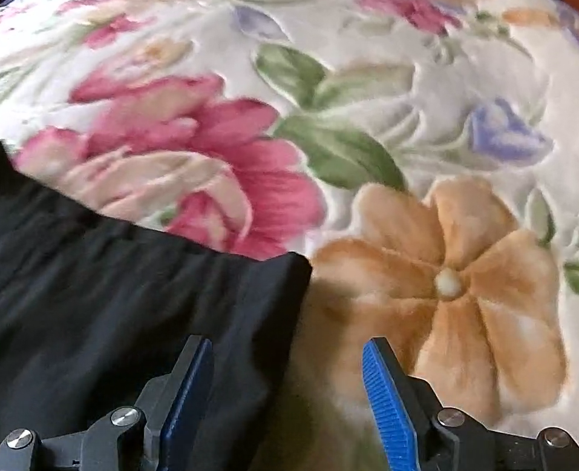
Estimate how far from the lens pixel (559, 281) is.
7 inches.
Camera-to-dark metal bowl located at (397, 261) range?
I can't spot any dark metal bowl.
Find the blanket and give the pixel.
(412, 142)
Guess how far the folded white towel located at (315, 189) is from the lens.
I don't see the folded white towel anywhere in the frame.
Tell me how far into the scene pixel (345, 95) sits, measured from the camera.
11 inches.
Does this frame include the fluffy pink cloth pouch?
No.
